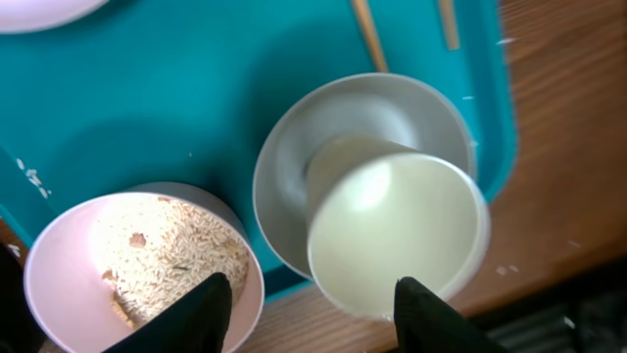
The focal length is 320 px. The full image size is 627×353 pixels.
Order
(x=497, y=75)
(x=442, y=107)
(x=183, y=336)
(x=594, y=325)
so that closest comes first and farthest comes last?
(x=183, y=336) → (x=442, y=107) → (x=497, y=75) → (x=594, y=325)

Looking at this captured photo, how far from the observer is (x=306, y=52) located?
0.614 feet

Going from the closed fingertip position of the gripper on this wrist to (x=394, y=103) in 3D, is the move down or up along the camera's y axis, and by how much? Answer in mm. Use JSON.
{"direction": "up", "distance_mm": 76}

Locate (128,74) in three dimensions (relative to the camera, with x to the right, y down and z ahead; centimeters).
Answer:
(-10.5, -5.9, 17.9)

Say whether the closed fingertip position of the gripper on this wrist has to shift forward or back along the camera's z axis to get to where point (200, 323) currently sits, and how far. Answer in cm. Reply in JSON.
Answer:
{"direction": "back", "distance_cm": 2.4}

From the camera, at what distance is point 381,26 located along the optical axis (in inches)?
7.40

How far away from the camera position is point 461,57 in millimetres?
199

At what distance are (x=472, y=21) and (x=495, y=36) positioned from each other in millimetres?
16

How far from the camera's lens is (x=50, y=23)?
15.2 cm

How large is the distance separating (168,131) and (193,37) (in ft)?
0.186

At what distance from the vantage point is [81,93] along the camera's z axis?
7.03 inches

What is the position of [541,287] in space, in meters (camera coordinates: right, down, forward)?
(0.201, 0.097, 0.279)

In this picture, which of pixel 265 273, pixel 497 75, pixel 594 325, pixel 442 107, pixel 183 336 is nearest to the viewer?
pixel 183 336

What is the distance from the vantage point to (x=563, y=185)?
9.73 inches

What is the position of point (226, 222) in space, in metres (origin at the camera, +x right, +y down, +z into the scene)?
(-0.045, 0.023, 0.165)

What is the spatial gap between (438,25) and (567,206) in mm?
184

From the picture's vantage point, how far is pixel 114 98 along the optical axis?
0.182 meters

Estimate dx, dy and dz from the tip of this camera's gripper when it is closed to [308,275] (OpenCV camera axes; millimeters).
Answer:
(-3, 20, 82)

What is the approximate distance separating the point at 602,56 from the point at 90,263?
0.364m

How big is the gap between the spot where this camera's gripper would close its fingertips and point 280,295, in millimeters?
139

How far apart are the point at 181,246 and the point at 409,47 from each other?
0.626 feet

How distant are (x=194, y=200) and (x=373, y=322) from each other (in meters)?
0.185

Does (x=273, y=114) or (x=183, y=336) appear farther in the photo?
(x=273, y=114)

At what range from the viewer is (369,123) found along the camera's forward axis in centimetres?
19.8

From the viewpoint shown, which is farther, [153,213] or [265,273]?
[265,273]

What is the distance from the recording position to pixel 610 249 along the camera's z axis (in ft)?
0.904

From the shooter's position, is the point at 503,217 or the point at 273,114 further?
the point at 503,217
